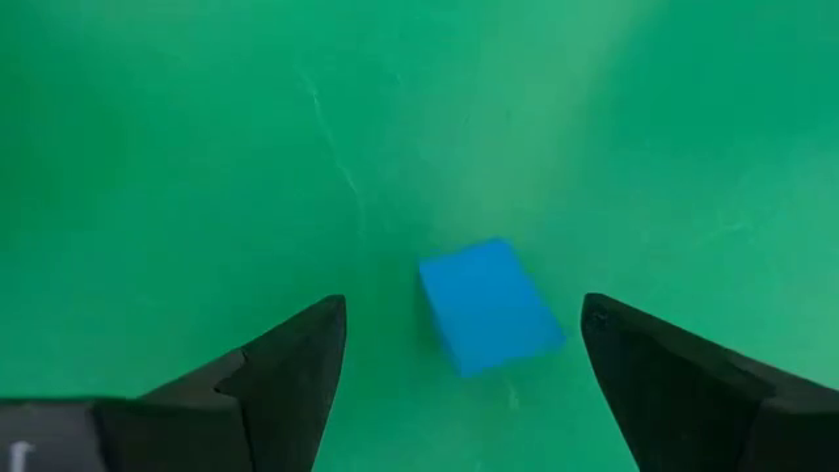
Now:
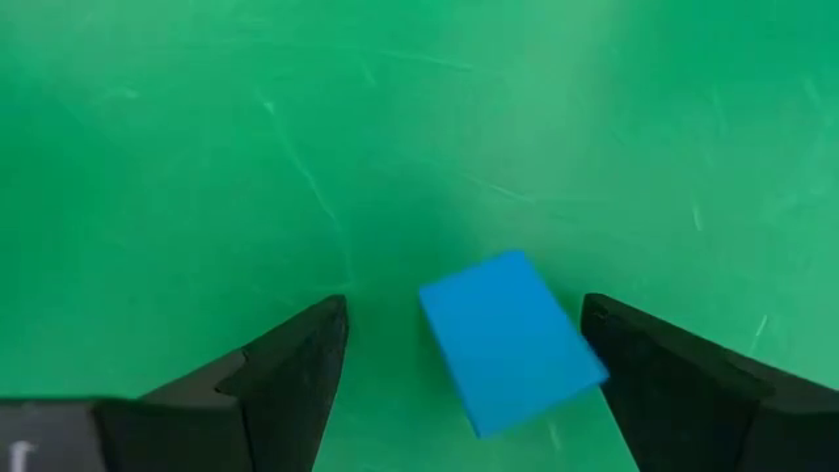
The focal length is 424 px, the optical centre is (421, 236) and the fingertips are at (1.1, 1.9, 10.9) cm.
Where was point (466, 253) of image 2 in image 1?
[463, 241]
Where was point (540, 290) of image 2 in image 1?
[521, 271]
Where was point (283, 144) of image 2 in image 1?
[323, 132]
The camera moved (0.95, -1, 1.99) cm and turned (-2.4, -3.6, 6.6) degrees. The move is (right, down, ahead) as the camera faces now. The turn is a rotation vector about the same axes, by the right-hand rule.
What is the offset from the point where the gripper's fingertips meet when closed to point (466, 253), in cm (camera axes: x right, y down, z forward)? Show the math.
Match in image 1: (463, 241)
Lens distortion: small
With the camera's turn undone = (463, 241) rotated by (2.4, 3.6, -6.6) degrees = (489, 217)
Disparity in y = 217 - 253 = -36 px
Pixels from centre = 217 - 236 = -19 px
Depth = (focal length * move down - pixels from centre * move ahead) / disparity = (424 * (-1) - (-19) * 1.99) / (-36) = (-424 - (-37.81)) / (-36) = -386.19 / (-36) = 10.7 cm
Right of the camera = (x - centre x) * depth / focal length = (466 - 421) * 10.7 / 424 = 1.1 cm
Down from the camera = (y - centre y) * depth / focal length = (253 - 236) * 10.7 / 424 = 0.4 cm
From the fingertips = (right, down, depth) - fingertips = (1.1, 0.4, 10.7) - (1.1, 1.9, 10.9) = (0.0, -1.5, -0.2) cm
Is that point where the fingertips would close? maybe
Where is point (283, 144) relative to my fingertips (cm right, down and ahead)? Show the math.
Match in image 1: (323, 132)
Lens distortion: small
With the camera's turn undone = (323, 132) rotated by (2.4, 3.6, -6.6) degrees = (338, 125)
Disparity in x = 338 - 283 = 55 px
Pixels from centre = 338 - 421 = -83 px
Depth = (focal length * move right - pixels from centre * move ahead) / disparity = (424 * 0.95 - (-83) * 1.99) / 55 = (402.8 - (-165.17)) / 55 = 567.97 / 55 = 10.3 cm
Right of the camera = (x - centre x) * depth / focal length = (283 - 421) * 10.3 / 424 = -3.4 cm
Down from the camera = (y - centre y) * depth / focal length = (144 - 236) * 10.3 / 424 = -2.2 cm
From the fingertips = (right, down, depth) - fingertips = (-3.4, -2.2, 10.3) - (1.1, 1.9, 10.9) = (-4.5, -4.1, -0.6) cm
Is that point where the fingertips would close? no
